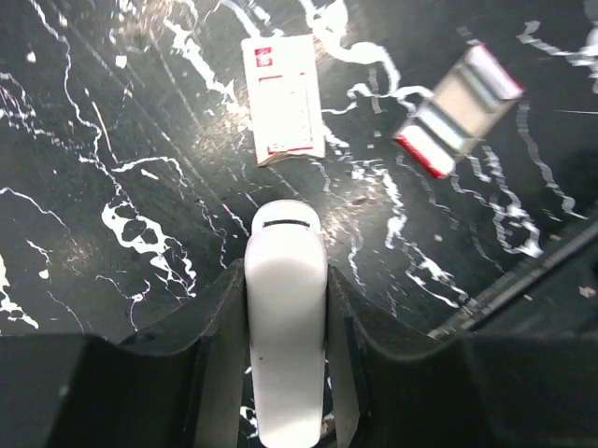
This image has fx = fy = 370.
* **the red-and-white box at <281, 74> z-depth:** 20.2 cm.
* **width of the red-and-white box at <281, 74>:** 3.9 cm.
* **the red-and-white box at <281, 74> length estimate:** 6.4 cm.
